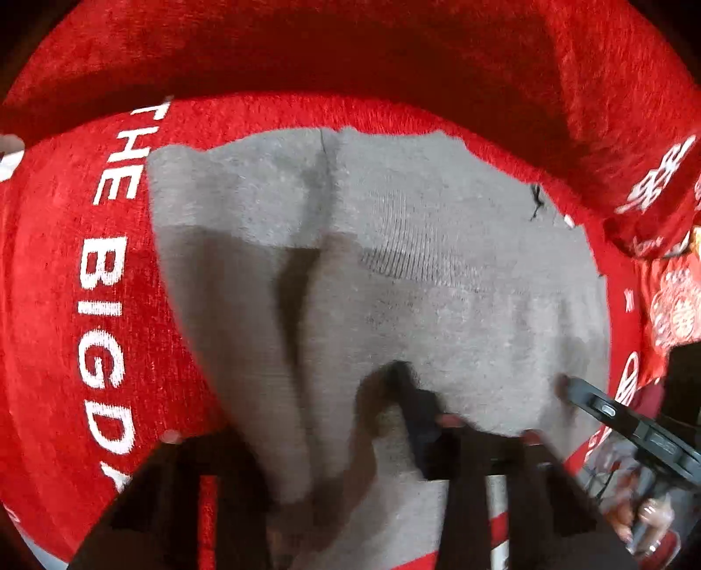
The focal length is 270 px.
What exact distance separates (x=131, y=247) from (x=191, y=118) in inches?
3.36

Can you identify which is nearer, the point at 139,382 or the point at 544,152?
the point at 139,382

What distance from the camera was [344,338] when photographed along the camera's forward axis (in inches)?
4.72

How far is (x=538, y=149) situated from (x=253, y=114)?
240mm

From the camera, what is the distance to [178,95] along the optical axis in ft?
0.353

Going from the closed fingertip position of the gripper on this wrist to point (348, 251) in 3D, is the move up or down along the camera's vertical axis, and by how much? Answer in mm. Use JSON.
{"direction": "up", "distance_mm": 57}

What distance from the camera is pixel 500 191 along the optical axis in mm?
191

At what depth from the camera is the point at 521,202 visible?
0.660ft

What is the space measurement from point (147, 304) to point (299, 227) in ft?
0.263

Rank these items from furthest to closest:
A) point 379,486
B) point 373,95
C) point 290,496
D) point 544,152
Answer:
point 544,152 → point 373,95 → point 379,486 → point 290,496

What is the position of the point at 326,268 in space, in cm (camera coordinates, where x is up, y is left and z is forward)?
(1.3, 1.2, 12.1)

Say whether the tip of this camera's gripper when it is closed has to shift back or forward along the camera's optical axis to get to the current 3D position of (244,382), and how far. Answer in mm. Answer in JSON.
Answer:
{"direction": "back", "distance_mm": 36}

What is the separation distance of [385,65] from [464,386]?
193 mm

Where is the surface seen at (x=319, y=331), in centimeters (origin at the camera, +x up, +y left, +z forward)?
(-1.4, 1.5, 11.5)

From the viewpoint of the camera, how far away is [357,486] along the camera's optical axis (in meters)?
0.108

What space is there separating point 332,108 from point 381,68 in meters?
0.043

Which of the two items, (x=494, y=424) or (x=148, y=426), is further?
(x=494, y=424)

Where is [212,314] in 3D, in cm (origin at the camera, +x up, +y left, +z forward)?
(-0.6, 5.4, 9.5)

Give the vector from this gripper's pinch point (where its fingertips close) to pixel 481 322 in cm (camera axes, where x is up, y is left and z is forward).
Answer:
(2.0, -7.8, 2.2)

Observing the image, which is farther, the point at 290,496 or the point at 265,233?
the point at 265,233

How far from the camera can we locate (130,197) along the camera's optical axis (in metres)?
0.097

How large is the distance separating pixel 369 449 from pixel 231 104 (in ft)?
0.685

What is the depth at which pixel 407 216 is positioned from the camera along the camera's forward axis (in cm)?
14.6

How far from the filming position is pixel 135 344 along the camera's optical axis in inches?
3.62

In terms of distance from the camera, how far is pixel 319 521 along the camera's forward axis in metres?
0.094

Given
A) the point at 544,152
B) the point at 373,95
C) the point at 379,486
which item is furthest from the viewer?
the point at 544,152

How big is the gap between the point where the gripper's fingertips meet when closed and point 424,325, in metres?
0.044
